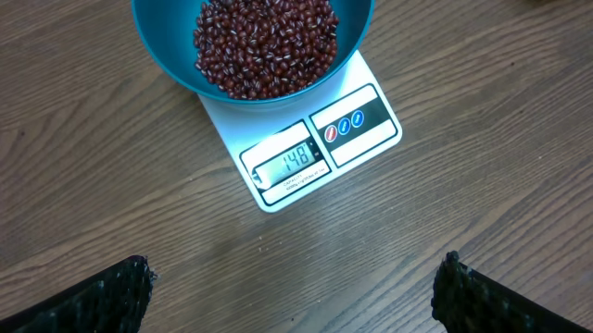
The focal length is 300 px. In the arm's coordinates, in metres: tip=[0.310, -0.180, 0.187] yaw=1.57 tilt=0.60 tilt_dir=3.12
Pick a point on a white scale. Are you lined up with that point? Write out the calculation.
White scale: pixel (299, 139)
Where the gripper would land if lowered vertically: (293, 230)
Error right in the picture ≈ 0.005 m
Error up in the picture ≈ 0.084 m
Picture right, in the arm's axes = (cos(yaw), sin(yaw)) = (cos(1.57), sin(1.57)) = (0.001, 1.000)
Picture up, in the arm's axes = (-sin(yaw), cos(yaw)) = (-1.000, 0.001)
Move = error right · picture right + error up · picture up = 0.005 · (0.001, 1.000) + 0.084 · (-1.000, 0.001) = (-0.084, 0.005) m
New position = tip + move = (0.310, -0.180) + (-0.084, 0.005) = (0.226, -0.175) m
Length of the move = √((-0.084)² + 0.005²) = 0.084 m
Lined up (within 0.02 m)? 0.084 ≥ 0.02, so no
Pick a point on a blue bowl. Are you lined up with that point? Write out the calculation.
Blue bowl: pixel (163, 17)
Where the gripper would land if lowered vertically: (293, 230)
Error right in the picture ≈ -0.102 m
Error up in the picture ≈ 0.165 m
Picture right, in the arm's axes = (cos(yaw), sin(yaw)) = (cos(1.57), sin(1.57)) = (0.001, 1.000)
Picture up, in the arm's axes = (-sin(yaw), cos(yaw)) = (-1.000, 0.001)
Move = error right · picture right + error up · picture up = -0.102 · (0.001, 1.000) + 0.165 · (-1.000, 0.001) = (-0.165, -0.102) m
New position = tip + move = (0.310, -0.180) + (-0.165, -0.102) = (0.145, -0.282) m
Length of the move = √((-0.165)² + (-0.102)²) = 0.194 m
Lined up (within 0.02 m)? 0.194 ≥ 0.02, so no
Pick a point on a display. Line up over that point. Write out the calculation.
Display: pixel (297, 157)
Where the gripper would land if lowered vertically: (293, 230)
Error right in the picture ≈ 0.003 m
Error up in the picture ≈ 0.067 m
Picture right, in the arm's axes = (cos(yaw), sin(yaw)) = (cos(1.57), sin(1.57)) = (0.001, 1.000)
Picture up, in the arm's axes = (-sin(yaw), cos(yaw)) = (-1.000, 0.001)
Move = error right · picture right + error up · picture up = 0.003 · (0.001, 1.000) + 0.067 · (-1.000, 0.001) = (-0.067, 0.003) m
New position = tip + move = (0.310, -0.180) + (-0.067, 0.003) = (0.243, -0.177) m
Length of the move = √((-0.067)² + 0.003²) = 0.067 m
Lined up before the move (within 0.02 m)? 0.067 ≥ 0.02, so no
